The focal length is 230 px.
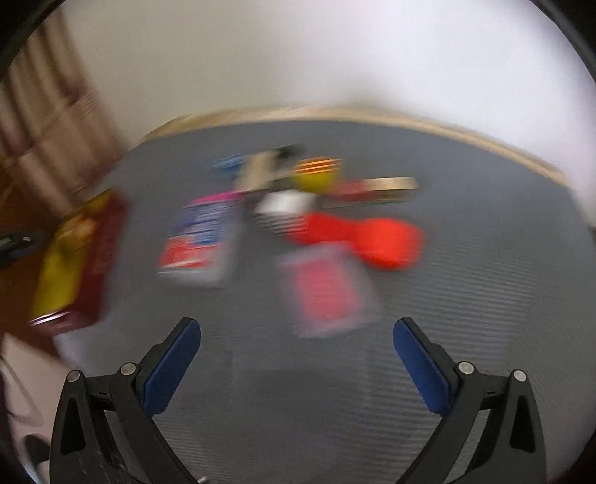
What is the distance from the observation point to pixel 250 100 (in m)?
0.512

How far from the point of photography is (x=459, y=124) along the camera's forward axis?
0.342 meters

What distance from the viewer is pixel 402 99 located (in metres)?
0.352

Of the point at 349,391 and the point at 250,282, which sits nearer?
the point at 349,391

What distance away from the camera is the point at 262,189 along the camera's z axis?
12.16 inches

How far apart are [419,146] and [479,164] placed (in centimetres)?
12.9

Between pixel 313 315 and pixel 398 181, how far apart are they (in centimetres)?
19.9

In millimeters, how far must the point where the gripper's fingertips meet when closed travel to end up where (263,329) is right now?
109

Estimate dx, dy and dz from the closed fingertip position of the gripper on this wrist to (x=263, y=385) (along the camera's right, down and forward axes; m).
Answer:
(-0.030, 0.088, 0.066)

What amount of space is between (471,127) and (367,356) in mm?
515

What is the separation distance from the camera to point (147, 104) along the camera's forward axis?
0.525 m

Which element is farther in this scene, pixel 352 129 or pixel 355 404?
pixel 352 129

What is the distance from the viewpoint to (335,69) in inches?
13.79

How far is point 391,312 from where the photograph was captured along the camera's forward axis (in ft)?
0.702

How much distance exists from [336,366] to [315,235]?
0.138m

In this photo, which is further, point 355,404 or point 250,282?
point 250,282

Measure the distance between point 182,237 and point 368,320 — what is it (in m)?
0.218

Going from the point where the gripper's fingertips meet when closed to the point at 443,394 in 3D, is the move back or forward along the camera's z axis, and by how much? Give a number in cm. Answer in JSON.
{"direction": "back", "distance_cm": 7.1}

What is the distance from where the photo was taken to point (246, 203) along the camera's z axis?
321mm

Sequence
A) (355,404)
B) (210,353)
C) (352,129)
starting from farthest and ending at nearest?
(352,129), (210,353), (355,404)

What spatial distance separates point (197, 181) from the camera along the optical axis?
1.255 ft

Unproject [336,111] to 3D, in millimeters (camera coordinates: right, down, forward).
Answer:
(94, -320, 432)

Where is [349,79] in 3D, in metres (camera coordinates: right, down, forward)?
(0.113, -0.361, 0.356)

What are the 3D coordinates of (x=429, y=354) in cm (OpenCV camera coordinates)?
(5.5, 4.0, 7.6)

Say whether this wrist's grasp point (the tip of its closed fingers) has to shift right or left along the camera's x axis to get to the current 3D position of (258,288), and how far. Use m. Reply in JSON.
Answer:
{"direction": "left", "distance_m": 0.041}

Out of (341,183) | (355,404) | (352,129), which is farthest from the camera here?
(352,129)

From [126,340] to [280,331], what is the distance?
0.216 m
